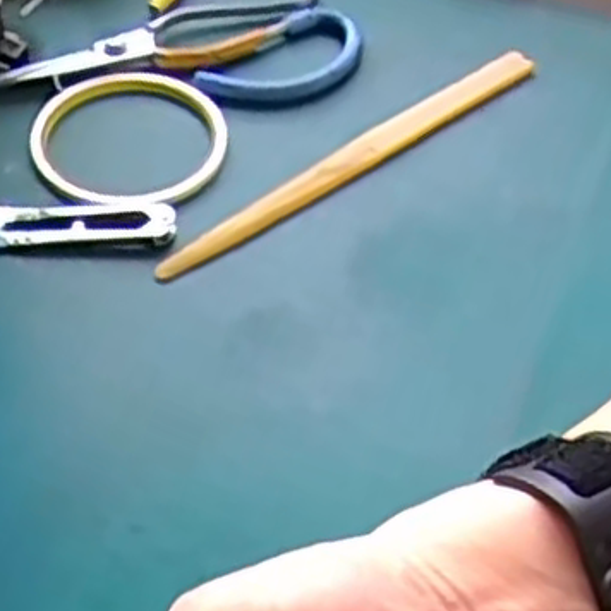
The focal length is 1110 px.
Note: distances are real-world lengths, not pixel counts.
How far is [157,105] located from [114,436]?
18.6 centimetres

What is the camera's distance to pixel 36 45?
56.9 cm

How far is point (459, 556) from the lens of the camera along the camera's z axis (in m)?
0.267

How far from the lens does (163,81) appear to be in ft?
1.792

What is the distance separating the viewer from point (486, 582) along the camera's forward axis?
26.5 cm

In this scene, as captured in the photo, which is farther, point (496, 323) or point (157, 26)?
point (157, 26)

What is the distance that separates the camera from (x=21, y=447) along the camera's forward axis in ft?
1.385

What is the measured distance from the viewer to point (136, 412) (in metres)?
0.430

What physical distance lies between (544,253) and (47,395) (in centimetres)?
23.4

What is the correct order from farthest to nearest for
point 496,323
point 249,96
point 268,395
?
1. point 249,96
2. point 496,323
3. point 268,395

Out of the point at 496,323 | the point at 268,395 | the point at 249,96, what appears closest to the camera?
the point at 268,395

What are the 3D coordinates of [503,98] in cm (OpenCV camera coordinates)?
(10.0, -10.4, 56.0)

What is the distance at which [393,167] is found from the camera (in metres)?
0.524

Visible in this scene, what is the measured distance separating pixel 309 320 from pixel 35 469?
0.127 meters

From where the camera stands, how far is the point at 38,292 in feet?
1.511

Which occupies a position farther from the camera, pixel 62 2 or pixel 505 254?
pixel 62 2

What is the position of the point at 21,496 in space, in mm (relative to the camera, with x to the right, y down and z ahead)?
(-105, 71, 411)

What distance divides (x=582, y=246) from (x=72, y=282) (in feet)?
0.764

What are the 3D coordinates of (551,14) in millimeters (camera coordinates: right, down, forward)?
(131, -155, 592)

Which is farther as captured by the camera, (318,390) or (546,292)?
(546,292)

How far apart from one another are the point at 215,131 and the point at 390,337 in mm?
136

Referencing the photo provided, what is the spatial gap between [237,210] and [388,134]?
0.285 feet

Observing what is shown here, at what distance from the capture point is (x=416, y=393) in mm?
460
